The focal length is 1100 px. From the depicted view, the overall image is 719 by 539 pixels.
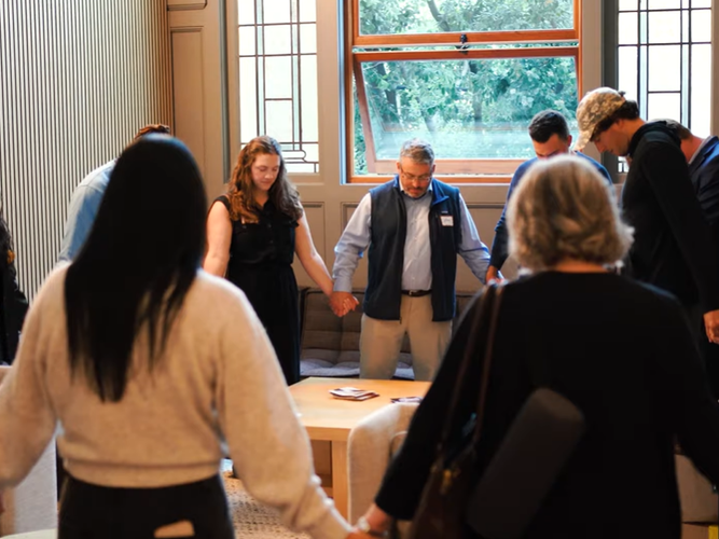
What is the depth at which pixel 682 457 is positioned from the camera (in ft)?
12.6

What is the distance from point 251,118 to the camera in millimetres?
7651

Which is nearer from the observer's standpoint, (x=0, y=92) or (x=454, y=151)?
(x=0, y=92)

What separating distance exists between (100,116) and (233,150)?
1.10m

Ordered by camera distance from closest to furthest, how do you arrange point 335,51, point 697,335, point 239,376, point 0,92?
point 239,376 < point 697,335 < point 0,92 < point 335,51

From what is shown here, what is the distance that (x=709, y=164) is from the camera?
446 cm

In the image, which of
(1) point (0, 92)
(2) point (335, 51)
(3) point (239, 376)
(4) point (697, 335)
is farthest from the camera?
(2) point (335, 51)

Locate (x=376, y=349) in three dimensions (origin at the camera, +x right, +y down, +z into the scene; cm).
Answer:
(9, 40, 548)

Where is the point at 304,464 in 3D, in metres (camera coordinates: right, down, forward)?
(-0.10, 0.34, 1.93)

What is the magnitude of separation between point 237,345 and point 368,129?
590 centimetres

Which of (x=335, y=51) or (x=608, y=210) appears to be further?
(x=335, y=51)

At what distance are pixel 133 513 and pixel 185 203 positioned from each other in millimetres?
531

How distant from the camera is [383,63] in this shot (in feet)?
24.8

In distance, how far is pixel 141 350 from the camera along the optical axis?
183 cm

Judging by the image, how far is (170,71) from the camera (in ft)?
25.3

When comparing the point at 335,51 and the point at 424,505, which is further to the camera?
the point at 335,51

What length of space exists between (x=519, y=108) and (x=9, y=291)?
12.7 ft

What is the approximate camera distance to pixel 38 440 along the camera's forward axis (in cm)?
200

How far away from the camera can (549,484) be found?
1780 millimetres

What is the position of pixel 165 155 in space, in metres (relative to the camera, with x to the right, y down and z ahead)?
(-0.33, -0.19, 1.88)

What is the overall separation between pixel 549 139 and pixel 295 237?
1351 mm

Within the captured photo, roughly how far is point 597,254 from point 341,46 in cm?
581

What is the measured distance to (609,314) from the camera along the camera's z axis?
184cm
